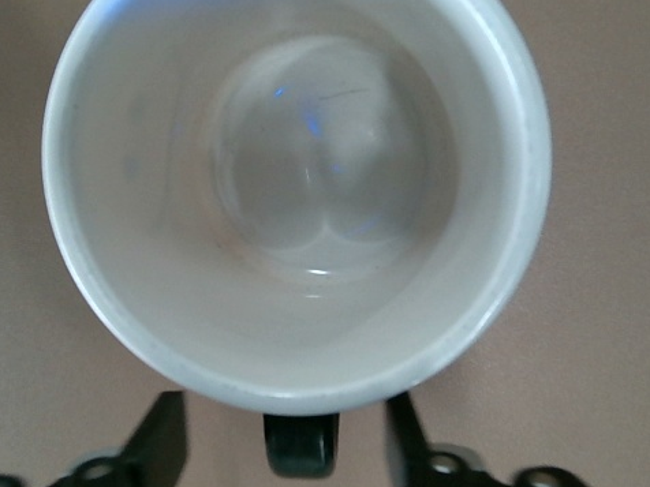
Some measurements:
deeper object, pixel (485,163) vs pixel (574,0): pixel (574,0)
